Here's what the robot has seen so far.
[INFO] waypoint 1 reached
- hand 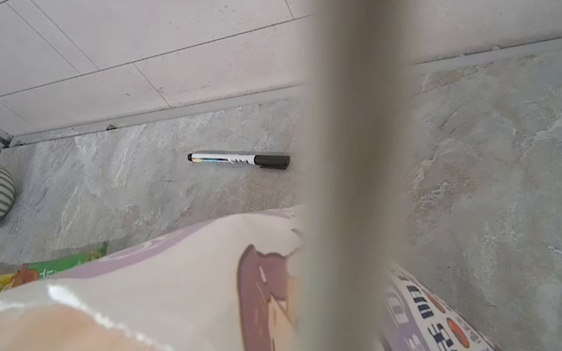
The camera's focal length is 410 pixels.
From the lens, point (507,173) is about 355 millimeters away.
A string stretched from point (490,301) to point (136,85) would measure 512 millimeters.
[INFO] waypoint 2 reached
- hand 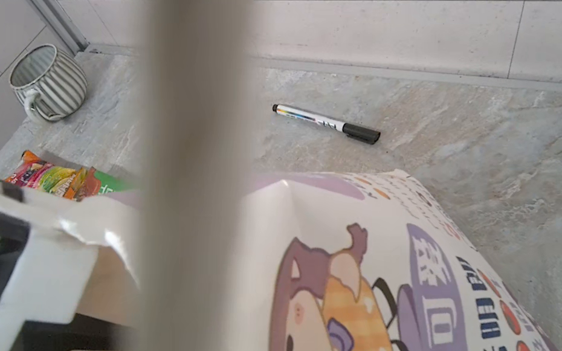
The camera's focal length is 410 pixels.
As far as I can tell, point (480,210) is 378 millimeters from the camera.
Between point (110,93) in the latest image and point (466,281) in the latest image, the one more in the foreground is point (466,281) in the latest image.
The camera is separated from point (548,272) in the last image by 333 millimeters.
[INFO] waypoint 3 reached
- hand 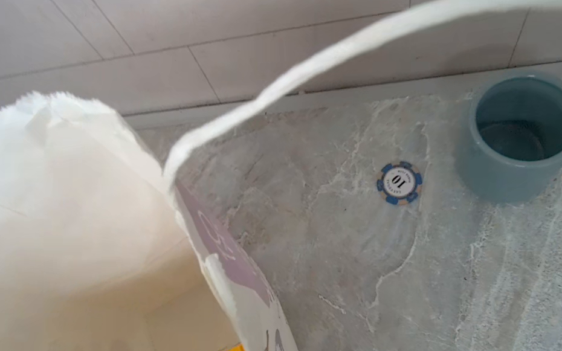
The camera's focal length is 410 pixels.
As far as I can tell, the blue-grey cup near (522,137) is 357 millimeters from the camera.
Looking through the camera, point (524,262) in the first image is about 318 millimeters away.
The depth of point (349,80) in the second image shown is 516 millimeters.
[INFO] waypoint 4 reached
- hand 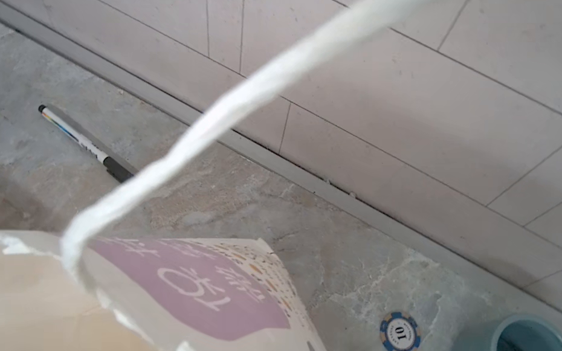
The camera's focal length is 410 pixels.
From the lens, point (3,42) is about 496 millimeters away.
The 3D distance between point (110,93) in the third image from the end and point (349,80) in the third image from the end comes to 384 millimeters.
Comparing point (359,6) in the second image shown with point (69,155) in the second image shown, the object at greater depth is point (69,155) in the second image shown.
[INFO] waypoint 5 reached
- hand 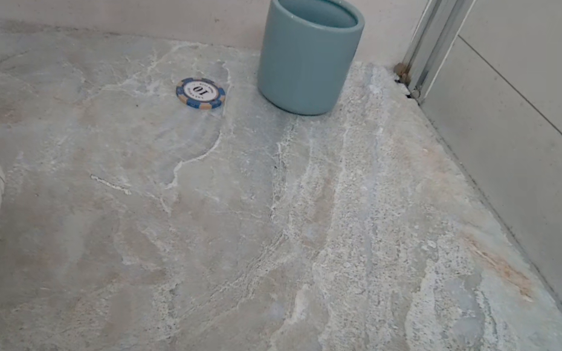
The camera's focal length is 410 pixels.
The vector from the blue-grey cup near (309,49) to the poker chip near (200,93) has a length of 94 millimeters.
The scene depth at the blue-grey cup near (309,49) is 312 millimeters.
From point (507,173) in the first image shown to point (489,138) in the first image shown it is 37 millimeters.
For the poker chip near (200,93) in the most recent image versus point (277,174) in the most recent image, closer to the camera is point (277,174) in the most recent image.
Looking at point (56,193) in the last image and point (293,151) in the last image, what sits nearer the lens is point (56,193) in the last image.
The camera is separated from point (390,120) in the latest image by 384 millimeters.
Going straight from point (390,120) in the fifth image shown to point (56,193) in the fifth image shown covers 282 millimeters.
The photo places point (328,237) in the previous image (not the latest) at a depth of 432 millimeters.
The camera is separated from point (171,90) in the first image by 589 millimeters.
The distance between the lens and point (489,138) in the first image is 377 millimeters.
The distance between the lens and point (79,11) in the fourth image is 481 millimeters.
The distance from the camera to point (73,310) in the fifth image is 188 millimeters.
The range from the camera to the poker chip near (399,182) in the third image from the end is 377 millimeters.
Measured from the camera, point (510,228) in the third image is 342 millimeters away.
